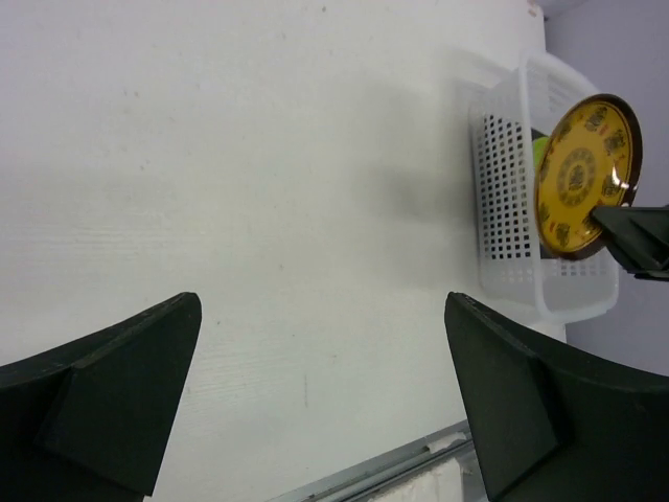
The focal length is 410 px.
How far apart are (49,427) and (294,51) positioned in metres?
0.410

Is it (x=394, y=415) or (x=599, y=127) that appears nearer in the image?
(x=599, y=127)

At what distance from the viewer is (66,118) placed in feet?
0.927

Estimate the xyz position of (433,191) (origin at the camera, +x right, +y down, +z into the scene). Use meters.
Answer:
(0.124, -0.083, 0.528)

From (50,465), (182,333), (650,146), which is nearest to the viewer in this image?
(50,465)

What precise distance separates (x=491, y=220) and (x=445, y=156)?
106 mm

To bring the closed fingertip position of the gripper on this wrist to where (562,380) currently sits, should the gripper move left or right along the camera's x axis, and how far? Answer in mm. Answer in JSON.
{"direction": "right", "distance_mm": 47}

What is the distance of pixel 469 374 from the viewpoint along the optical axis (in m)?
0.123

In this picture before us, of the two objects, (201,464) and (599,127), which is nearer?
(201,464)

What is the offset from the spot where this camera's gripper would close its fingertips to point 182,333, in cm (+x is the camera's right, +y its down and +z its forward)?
(-4.5, 0.9, -1.7)

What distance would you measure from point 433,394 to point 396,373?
0.238ft

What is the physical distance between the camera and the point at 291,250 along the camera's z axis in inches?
15.36

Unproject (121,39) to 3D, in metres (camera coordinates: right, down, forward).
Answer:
(-0.165, -0.166, 0.308)

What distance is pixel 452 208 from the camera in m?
0.551

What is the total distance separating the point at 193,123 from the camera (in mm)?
339

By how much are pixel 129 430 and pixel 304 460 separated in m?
0.323

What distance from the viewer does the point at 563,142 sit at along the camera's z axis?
40.5cm

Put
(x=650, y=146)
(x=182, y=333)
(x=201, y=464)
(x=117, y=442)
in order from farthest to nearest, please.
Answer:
(x=650, y=146), (x=201, y=464), (x=182, y=333), (x=117, y=442)

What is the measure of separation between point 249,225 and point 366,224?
0.463 feet

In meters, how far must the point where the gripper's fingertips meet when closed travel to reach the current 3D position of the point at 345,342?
0.284

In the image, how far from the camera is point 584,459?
0.068 m

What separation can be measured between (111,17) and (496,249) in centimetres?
48.3

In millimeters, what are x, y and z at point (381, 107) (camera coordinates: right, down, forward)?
(51, -175, 478)

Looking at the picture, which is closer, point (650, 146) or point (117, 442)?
point (117, 442)

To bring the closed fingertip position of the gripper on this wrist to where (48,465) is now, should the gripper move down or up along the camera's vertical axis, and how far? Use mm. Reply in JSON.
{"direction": "down", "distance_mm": 21}

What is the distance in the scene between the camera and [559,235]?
1.380 ft

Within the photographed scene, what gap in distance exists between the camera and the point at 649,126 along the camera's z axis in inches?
26.98
